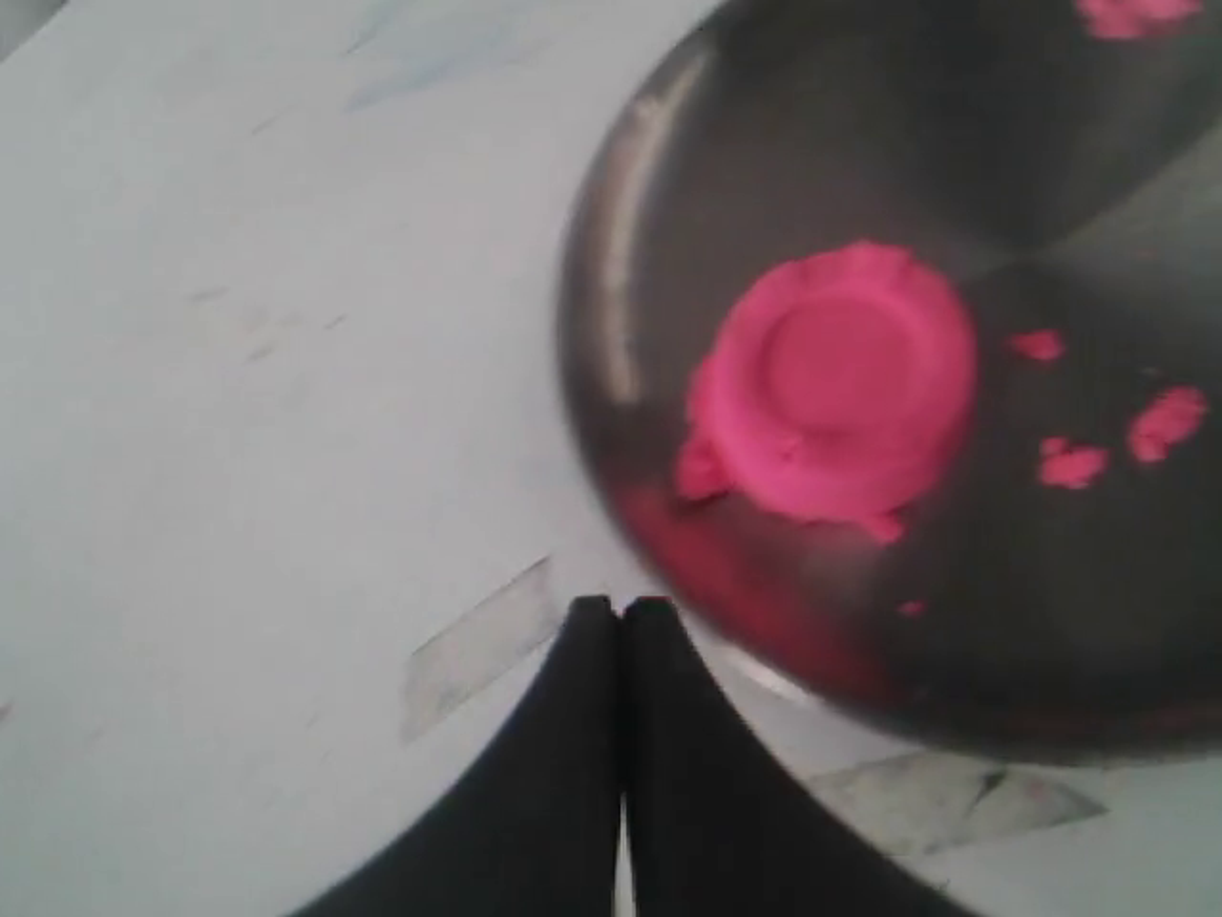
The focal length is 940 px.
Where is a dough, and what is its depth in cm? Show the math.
Location: (837, 381)
Endpoints: (802, 522), (864, 244)
Span in pixels = √((864 - 802)² + (522 - 244)²) = 285 px
True span ≈ 7.2 cm
Depth = focal length · true span / span in pixels = 940 · 7.2 / 285 = 23.7 cm
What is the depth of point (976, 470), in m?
0.234
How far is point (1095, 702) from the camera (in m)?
0.202
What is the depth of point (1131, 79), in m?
0.260
